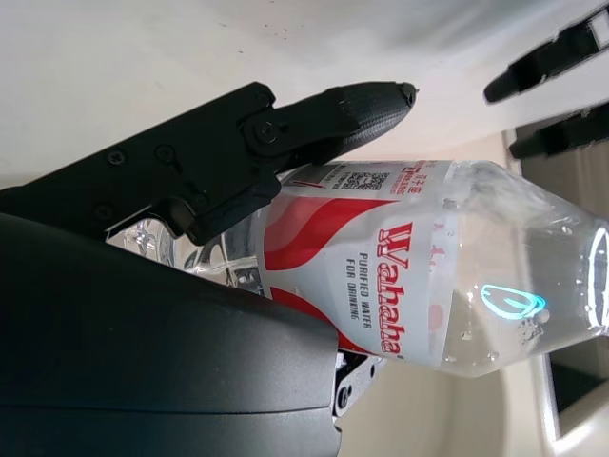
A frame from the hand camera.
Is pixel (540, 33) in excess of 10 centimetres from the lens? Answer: Yes.
